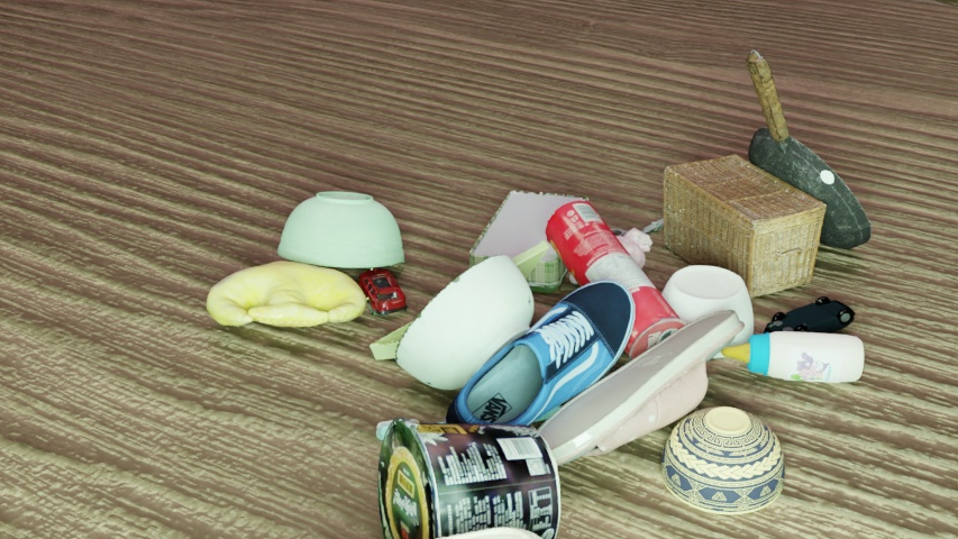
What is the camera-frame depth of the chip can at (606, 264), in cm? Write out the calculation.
Edges: (567, 202), (661, 341)
True size across the line of sight ≈ 18.5 cm
Size in pixels = sqrt((661 - 567)^2 + (341 - 202)^2) = 168 px
Focal length ≈ 1030 px
Distance = focal length * true size / size in pixels = 1030 * 18.5 / 168 = 113.4 cm
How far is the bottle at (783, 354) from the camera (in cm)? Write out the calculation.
Edges: (720, 353), (865, 361)
True size across the line of sight ≈ 15.2 cm
Size in pixels = sqrt((865 - 720)^2 + (361 - 353)^2) = 145 px
Distance = focal length * true size / size in pixels = 1030 * 15.2 / 145 = 108.0 cm
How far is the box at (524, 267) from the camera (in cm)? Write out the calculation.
Edges: (372, 356), (549, 249)
True size across the line of sight ≈ 22.4 cm
Size in pixels = sqrt((549 - 372)^2 + (356 - 249)^2) = 207 px
Distance = focal length * true size / size in pixels = 1030 * 22.4 / 207 = 111.5 cm
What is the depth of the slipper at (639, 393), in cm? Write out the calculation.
Edges: (549, 451), (741, 329)
True size across the line of sight ≈ 21.3 cm
Size in pixels = sqrt((741 - 549)^2 + (451 - 329)^2) = 227 px
Distance = focal length * true size / size in pixels = 1030 * 21.3 / 227 = 96.6 cm
